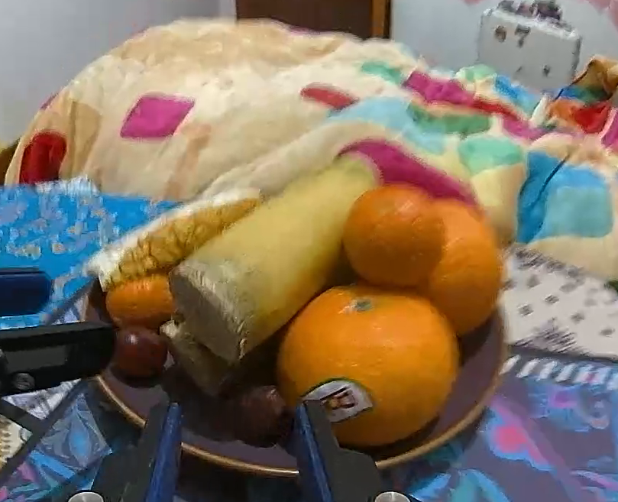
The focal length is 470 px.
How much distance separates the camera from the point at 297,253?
0.156 metres

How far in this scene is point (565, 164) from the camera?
51.0 cm

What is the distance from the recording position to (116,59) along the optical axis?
681 millimetres

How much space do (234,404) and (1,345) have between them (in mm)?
89

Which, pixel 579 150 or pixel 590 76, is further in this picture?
pixel 590 76

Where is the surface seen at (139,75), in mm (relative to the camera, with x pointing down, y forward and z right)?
(-270, 645, -244)

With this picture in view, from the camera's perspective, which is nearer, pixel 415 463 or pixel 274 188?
pixel 415 463

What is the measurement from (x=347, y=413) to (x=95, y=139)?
60.1 centimetres

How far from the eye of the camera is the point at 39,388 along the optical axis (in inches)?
4.24

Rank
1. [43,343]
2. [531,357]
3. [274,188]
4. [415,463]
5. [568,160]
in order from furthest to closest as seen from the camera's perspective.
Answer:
[568,160] > [274,188] > [531,357] > [415,463] > [43,343]

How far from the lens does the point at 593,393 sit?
185mm

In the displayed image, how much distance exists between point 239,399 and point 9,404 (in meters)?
0.107

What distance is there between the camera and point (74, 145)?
2.024 feet

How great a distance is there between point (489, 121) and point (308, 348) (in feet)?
1.853

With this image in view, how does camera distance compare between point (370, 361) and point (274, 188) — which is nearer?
point (370, 361)

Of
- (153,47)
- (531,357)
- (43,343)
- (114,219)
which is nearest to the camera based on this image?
(43,343)

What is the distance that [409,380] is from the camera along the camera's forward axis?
0.438ft

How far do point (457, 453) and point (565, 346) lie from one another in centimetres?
9.6

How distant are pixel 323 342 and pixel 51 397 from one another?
0.122 m

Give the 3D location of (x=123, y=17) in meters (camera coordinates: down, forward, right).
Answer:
(-1.012, 1.715, -0.735)

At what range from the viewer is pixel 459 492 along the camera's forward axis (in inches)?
5.85

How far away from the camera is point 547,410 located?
17.8 cm

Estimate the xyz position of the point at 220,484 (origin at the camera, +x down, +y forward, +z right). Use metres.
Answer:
(0.080, 0.147, -0.029)
